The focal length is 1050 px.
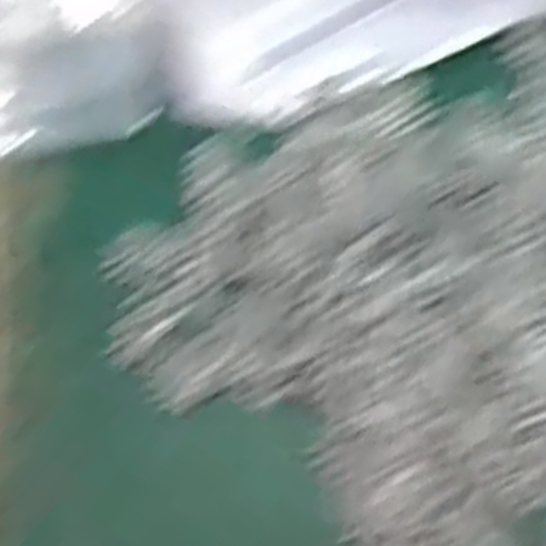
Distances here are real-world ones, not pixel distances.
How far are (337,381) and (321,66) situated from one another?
176 mm

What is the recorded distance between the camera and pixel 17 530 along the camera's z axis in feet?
1.816

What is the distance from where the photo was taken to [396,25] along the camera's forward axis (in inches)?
23.13

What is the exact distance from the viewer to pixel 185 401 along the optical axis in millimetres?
557

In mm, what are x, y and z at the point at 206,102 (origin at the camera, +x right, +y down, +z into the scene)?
(-37, -94, 579)

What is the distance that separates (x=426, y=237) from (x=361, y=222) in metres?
0.035

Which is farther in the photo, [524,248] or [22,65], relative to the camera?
[22,65]

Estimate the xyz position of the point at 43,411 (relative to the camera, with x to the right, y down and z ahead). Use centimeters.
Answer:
(-11.9, 7.1, 56.6)

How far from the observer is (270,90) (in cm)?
57.9

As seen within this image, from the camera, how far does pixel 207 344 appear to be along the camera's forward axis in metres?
0.561

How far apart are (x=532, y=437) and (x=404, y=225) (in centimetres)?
12.3

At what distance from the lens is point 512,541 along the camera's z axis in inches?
20.64

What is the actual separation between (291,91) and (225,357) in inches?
5.94

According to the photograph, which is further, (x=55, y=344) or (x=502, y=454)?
(x=55, y=344)

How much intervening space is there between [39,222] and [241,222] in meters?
0.116

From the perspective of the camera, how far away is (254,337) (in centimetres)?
55.7

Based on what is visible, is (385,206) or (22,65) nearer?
(385,206)

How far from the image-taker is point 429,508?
1.707 ft

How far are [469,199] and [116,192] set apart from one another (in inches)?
7.57

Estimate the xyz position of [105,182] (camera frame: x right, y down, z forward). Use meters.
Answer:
(-0.092, -0.050, 0.584)

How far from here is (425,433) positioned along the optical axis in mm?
512
